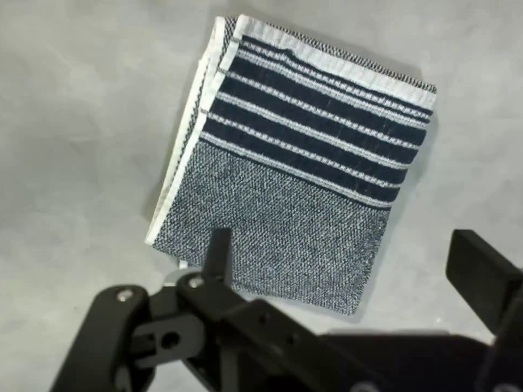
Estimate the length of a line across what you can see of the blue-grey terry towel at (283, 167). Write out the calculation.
Real size ≈ 22.3 cm
Opposite edges: (180, 127), (389, 208)
Apparent size = √((389 − 180)² + (208 − 127)²) = 224 px
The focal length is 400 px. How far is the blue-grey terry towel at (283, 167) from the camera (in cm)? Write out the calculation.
Distance = focal length × real size / apparent size = 400 × 22.3 / 224 = 39.8 cm
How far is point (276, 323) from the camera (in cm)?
9.0
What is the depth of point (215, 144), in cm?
38.4
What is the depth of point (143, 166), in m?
0.400
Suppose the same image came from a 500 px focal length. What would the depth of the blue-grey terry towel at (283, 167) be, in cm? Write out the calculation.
Distance = focal length × real size / apparent size = 500 × 22.3 / 224 = 49.8 cm
